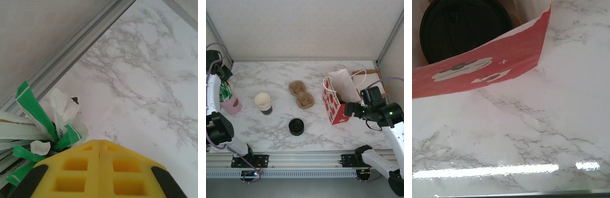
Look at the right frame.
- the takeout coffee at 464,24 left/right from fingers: left: 3.5 cm
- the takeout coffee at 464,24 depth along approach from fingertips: 13.4 cm
